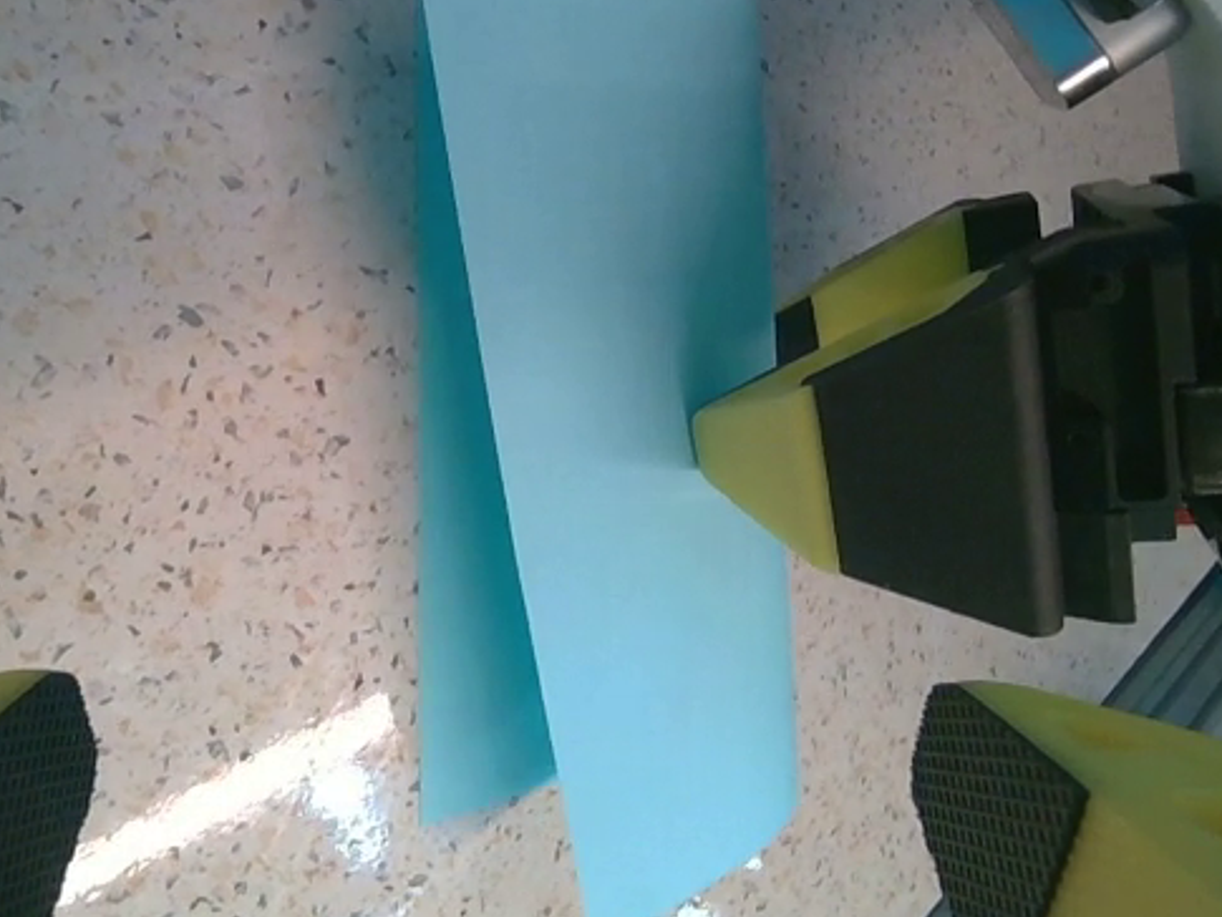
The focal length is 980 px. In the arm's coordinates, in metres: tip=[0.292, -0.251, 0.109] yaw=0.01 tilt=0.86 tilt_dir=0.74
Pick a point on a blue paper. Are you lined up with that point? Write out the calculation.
Blue paper: pixel (593, 147)
Going straight down, the gripper lands at: (131, 582)
Offset right in the picture ≈ 0.077 m
Offset up in the picture ≈ 0.082 m
Picture right, in the arm's axes = (cos(yaw), sin(yaw)) = (cos(0.01), sin(0.01)) = (1.000, 0.010)
Picture up, in the arm's axes = (-sin(yaw), cos(yaw)) = (-0.010, 1.000)
Move = offset right * picture right + offset up * picture up = 0.077 * (1.000, 0.010) + 0.082 * (-0.010, 1.000) = (0.076, 0.083) m
Goal = tip + move = (0.292, -0.251) + (0.076, 0.083) = (0.368, -0.168) m
Length of the move = sqrt(0.076^2 + 0.083^2) = 0.113 m
Lined up (within 0.02 m)? 0.113 >= 0.02, so no
